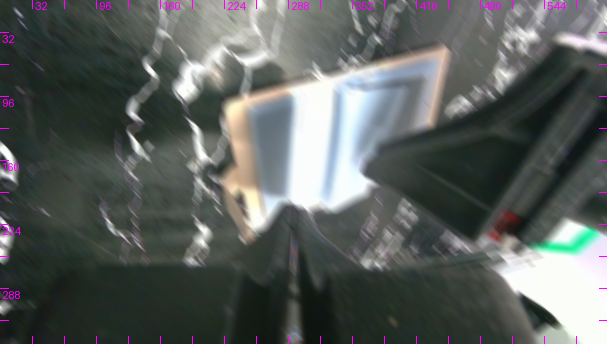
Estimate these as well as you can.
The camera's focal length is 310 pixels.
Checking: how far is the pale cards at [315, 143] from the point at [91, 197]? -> 13.3 cm
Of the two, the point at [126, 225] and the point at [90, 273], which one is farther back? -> the point at [126, 225]
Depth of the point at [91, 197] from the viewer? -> 16.3 cm
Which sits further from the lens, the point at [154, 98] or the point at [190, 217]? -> the point at [190, 217]
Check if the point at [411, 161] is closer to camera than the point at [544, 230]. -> no
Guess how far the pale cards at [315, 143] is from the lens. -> 20.6 cm
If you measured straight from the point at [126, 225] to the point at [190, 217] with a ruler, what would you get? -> 3.7 cm
